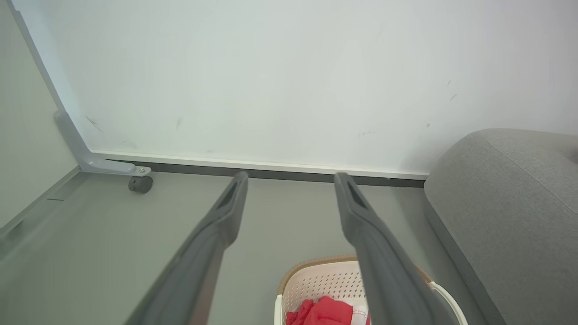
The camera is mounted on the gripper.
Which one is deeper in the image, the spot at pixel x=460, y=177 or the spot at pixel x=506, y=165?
the spot at pixel x=460, y=177

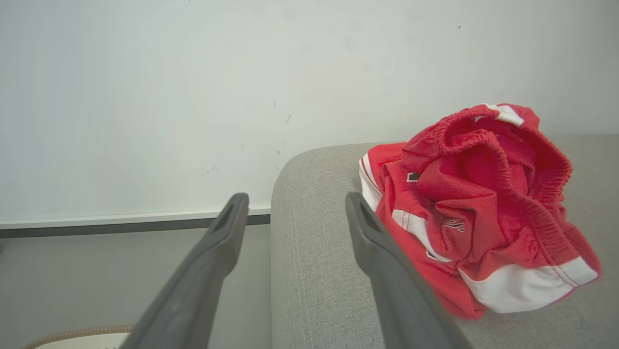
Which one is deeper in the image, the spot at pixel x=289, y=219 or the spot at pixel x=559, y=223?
the spot at pixel x=289, y=219

